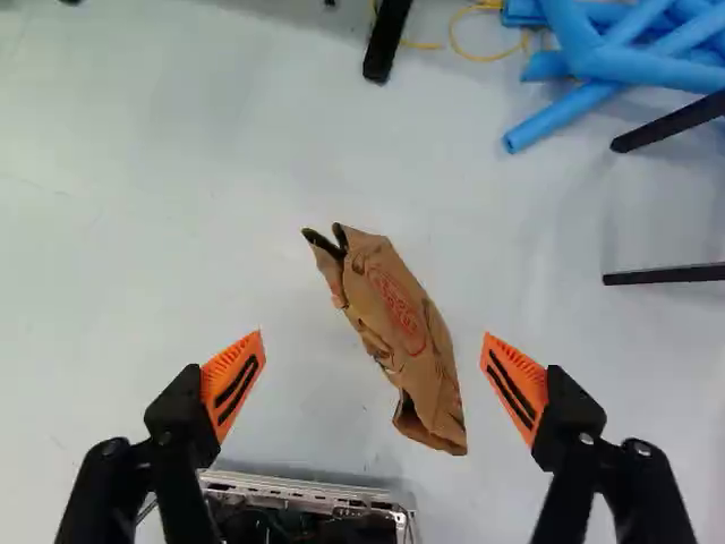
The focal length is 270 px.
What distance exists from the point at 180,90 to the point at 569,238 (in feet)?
3.567

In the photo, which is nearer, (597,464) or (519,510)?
(597,464)

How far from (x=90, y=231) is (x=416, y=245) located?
84.3cm

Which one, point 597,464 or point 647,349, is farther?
point 647,349

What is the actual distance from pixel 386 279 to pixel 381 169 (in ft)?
1.117

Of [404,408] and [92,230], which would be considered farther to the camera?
[92,230]

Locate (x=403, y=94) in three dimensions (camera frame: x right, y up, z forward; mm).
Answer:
(77, 491, 696)

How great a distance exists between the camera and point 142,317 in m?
0.679

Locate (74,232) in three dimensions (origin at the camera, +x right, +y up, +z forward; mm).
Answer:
(-777, 131, 675)

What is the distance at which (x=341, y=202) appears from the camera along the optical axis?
693mm

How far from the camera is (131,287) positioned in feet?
2.228

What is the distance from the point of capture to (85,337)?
0.674 metres

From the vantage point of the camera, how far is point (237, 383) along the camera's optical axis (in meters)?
0.141

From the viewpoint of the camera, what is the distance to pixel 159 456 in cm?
9.7

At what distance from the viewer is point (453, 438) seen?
37.3 centimetres

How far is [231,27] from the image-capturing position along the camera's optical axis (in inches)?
26.97

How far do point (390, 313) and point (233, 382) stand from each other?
32.0 centimetres
